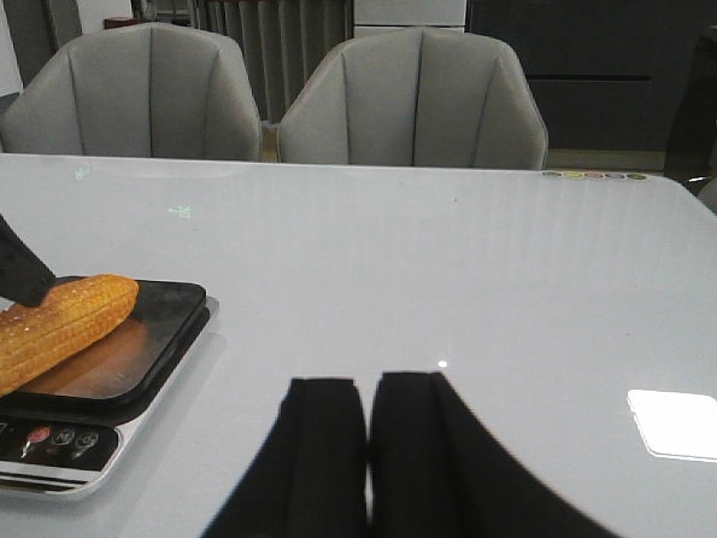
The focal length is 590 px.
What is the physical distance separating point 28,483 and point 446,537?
30.7cm

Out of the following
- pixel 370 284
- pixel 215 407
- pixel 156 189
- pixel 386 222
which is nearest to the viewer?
pixel 215 407

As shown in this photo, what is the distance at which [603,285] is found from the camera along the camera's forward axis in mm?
550

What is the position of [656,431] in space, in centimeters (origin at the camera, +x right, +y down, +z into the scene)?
(18.8, 10.2, 38.2)

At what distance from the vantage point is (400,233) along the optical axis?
65.7 cm

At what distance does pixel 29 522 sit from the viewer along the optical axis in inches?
12.45

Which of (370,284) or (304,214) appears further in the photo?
(304,214)

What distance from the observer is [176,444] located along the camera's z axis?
36.6 centimetres

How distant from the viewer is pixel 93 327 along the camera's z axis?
0.38m

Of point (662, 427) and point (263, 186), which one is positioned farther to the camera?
point (263, 186)

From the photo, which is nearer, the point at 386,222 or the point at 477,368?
the point at 477,368

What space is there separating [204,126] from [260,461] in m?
1.14

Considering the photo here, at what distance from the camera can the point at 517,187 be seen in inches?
30.99

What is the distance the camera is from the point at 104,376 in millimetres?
365

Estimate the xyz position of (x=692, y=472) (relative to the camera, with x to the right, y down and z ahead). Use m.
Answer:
(0.194, 0.118, 0.351)

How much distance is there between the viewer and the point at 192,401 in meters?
0.40

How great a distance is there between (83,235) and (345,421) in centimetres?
62.8

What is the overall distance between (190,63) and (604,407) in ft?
3.34

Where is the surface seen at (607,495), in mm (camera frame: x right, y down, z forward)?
(139, 125, 337)

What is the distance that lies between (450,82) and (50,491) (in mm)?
983

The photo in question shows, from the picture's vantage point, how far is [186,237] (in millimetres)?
648

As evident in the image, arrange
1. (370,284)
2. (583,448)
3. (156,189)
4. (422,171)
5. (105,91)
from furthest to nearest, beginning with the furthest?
(105,91) > (422,171) > (156,189) > (370,284) > (583,448)

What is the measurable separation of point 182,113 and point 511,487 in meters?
1.20
